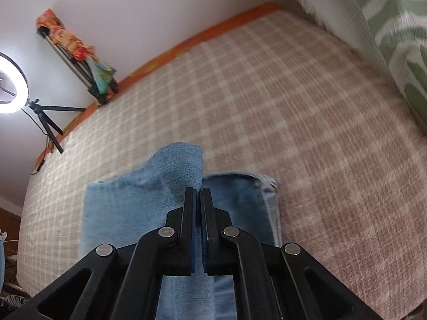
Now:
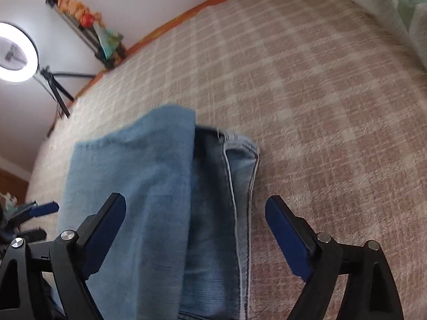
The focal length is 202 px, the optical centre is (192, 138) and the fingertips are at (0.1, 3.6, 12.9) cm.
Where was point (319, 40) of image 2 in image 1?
[313, 81]
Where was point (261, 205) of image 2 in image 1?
[283, 227]
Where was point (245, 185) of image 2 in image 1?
[272, 214]
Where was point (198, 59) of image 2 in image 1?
[203, 99]
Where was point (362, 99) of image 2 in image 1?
[352, 133]
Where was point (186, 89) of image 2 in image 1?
[197, 130]
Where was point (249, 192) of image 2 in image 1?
[276, 219]
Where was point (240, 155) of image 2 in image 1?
[267, 191]
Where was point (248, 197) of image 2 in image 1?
[277, 223]
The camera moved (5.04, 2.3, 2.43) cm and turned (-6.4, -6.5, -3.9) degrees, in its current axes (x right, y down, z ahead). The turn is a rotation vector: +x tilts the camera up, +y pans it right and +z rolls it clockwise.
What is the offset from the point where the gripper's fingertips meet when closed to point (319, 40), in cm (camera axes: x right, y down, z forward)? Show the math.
Same point in image 1: (313, 81)
Lens distortion: too large to triangulate
Depth by eye ≈ 18.0 cm
Right of the camera ≈ 14.9 cm
Down from the camera ≈ -11.4 cm
From the fingertips = (right, down, depth) - fingertips = (14.9, -11.4, 18.0) - (0.1, 3.6, 12.9) = (14.8, -15.0, 5.1) cm
Is that point where the fingertips would close? no
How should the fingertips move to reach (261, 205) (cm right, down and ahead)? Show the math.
Same point in image 1: (283, 227)
Lens distortion: too large to triangulate
Depth by eye ≈ 14.2 cm
Right of the camera ≈ 5.3 cm
Down from the camera ≈ 5.2 cm
From the fingertips = (right, down, depth) - fingertips = (5.3, 5.2, 14.2) - (0.1, 3.6, 12.9) = (5.2, 1.6, 1.3) cm
Is that point where the fingertips would close? no
